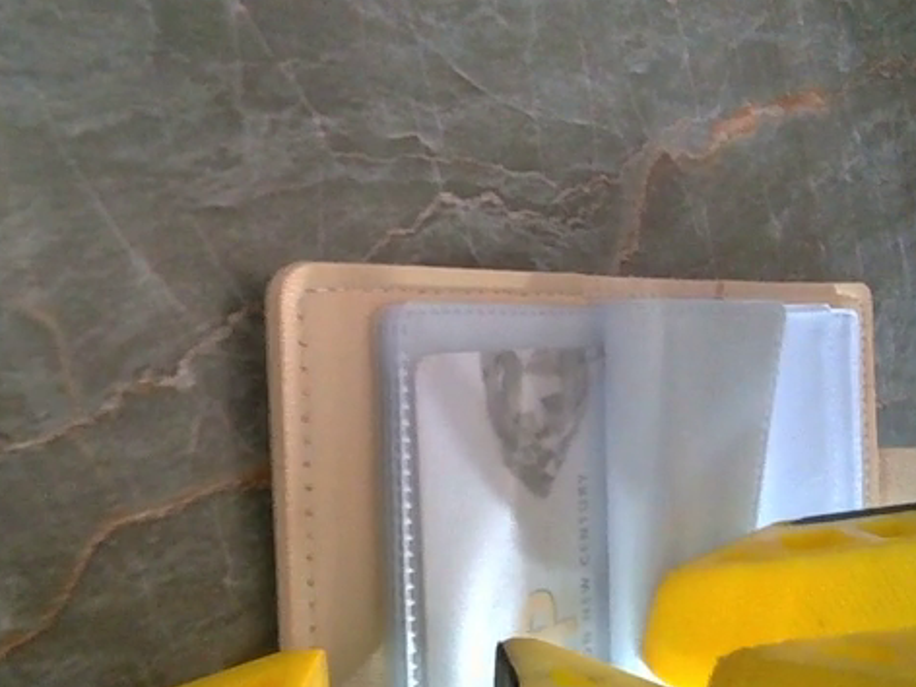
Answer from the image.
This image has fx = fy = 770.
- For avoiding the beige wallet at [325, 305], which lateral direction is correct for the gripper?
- right
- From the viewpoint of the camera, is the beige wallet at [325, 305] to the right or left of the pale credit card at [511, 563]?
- left
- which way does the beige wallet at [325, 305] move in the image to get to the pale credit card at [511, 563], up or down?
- down
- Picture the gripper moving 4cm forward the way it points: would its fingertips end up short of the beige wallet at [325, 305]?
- no
